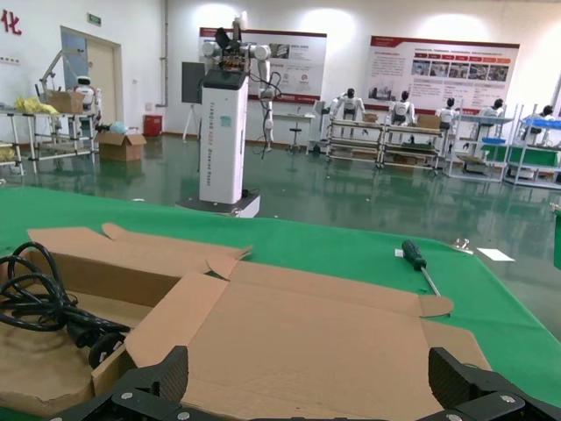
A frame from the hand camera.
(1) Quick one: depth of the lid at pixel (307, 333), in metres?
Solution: 0.351 m
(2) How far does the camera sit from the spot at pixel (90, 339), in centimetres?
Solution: 34.2 cm
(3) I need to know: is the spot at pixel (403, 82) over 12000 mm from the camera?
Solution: No
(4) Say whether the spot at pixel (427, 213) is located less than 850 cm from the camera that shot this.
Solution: Yes
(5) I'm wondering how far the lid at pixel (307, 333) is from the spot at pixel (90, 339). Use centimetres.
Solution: 21.9 cm
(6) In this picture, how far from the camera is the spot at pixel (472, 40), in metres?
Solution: 5.858 m
